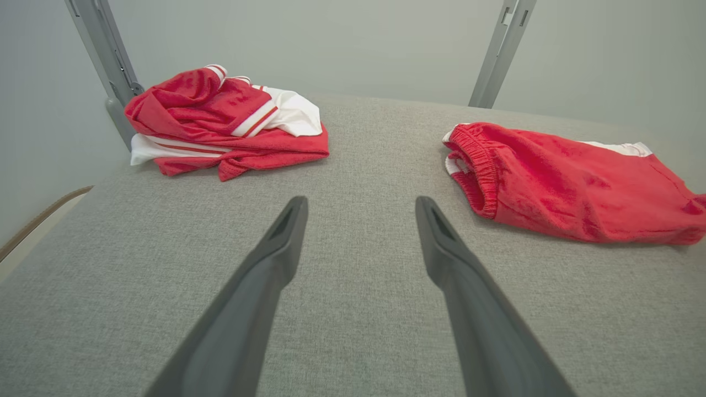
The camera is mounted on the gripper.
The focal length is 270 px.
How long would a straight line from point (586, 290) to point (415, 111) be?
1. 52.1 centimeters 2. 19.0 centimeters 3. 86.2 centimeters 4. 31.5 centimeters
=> 4.
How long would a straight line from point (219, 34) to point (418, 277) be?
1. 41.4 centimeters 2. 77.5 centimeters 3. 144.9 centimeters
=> 2.
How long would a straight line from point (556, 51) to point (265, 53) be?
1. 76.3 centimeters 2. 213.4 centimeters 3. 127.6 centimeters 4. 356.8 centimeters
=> 1.
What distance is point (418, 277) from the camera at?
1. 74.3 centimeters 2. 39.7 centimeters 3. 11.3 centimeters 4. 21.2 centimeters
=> 4.
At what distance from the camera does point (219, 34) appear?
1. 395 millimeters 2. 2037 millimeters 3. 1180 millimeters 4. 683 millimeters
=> 4.
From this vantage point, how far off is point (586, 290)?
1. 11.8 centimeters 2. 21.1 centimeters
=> 2.
